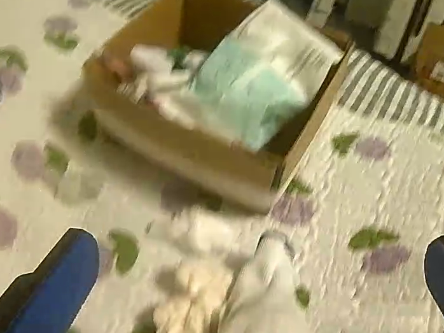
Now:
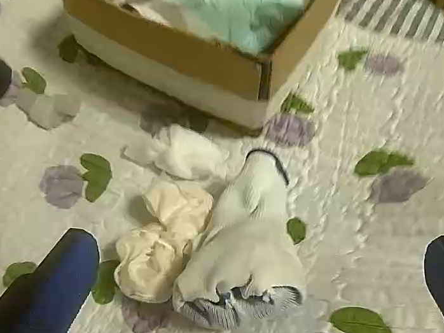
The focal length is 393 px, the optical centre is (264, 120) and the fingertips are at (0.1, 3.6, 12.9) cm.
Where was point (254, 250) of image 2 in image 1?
[276, 318]
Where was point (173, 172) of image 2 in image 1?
[195, 249]
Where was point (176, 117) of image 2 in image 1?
[193, 199]
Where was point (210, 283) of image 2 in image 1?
out of view
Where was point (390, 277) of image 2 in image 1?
out of view
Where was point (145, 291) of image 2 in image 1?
out of view
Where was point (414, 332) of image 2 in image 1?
out of view
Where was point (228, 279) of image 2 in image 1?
out of view
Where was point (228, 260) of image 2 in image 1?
[256, 326]
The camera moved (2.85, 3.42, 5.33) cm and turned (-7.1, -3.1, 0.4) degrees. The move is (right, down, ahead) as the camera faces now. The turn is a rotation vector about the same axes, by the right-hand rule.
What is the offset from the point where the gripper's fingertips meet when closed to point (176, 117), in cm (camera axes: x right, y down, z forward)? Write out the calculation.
In image 1: (193, 199)
Lens distortion: small
Without the rotation = (193, 199) rotated by (7.1, 3.1, -0.4) degrees = (216, 149)
Shift in x = 216 - 176 = 40 px
Pixels from centre = 216 - 264 = -48 px
Depth = (focal length * move right - pixels from centre * move ahead) / shift = (393 * 2.85 - (-48) * 5.33) / 40 = (1120.05 - (-255.84)) / 40 = 1375.89 / 40 = 34.4 cm
Right of the camera = (x - centre x) * depth / focal length = (176 - 264) * 34.4 / 393 = -7.7 cm
Down from the camera = (y - centre y) * depth / focal length = (117 - 120) * 34.4 / 393 = -0.3 cm
Offset = (right, down, depth) - fingertips = (-7.7, -0.3, 34.4) - (0.1, 3.6, 12.9) = (-7.8, -3.9, 21.5) cm
Would closing now pinch that exact spot? no
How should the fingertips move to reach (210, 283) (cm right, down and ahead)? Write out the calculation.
In image 1: out of view, so can't triangulate
Depth by eye ~ 19.6 cm
Right of the camera ~ -2.9 cm
Down from the camera ~ 8.7 cm
Offset = (right, down, depth) - fingertips = (-2.9, 8.7, 19.6) - (0.1, 3.6, 12.9) = (-3.0, 5.1, 6.7) cm
Would closing now pinch that exact spot? no
